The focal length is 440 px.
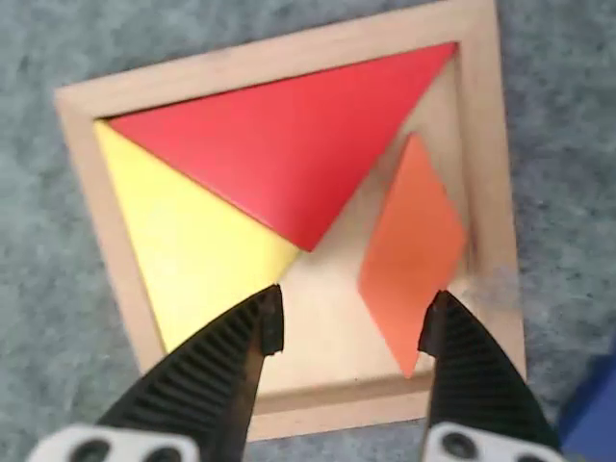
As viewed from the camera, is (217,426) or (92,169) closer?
(217,426)

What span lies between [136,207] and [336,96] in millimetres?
73

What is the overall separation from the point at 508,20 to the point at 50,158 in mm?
144

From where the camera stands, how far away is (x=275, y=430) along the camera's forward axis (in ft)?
0.529

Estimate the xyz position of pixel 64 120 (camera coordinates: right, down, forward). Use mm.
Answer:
(-75, -33, 138)

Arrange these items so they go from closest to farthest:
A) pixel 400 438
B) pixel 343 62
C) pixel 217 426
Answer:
1. pixel 217 426
2. pixel 343 62
3. pixel 400 438

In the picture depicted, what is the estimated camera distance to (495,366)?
9.3cm

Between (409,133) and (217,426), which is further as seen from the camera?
(409,133)

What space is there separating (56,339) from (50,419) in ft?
0.134

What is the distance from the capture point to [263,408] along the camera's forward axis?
160 millimetres

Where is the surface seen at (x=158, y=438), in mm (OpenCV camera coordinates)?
(-24, 35, 73)

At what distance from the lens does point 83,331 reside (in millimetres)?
159

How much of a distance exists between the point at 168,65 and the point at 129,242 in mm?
58

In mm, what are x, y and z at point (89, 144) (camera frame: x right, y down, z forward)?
(-68, -26, 139)

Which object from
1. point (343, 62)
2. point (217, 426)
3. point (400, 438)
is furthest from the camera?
point (400, 438)

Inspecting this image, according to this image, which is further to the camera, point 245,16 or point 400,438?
point 400,438

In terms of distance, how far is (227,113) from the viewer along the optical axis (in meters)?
0.133

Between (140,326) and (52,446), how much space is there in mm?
84

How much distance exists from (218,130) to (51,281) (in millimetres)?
82

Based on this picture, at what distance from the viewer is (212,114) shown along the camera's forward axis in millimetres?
133

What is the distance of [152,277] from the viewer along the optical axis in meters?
0.148

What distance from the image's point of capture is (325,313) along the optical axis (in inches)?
5.84

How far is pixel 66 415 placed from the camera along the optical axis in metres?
0.175
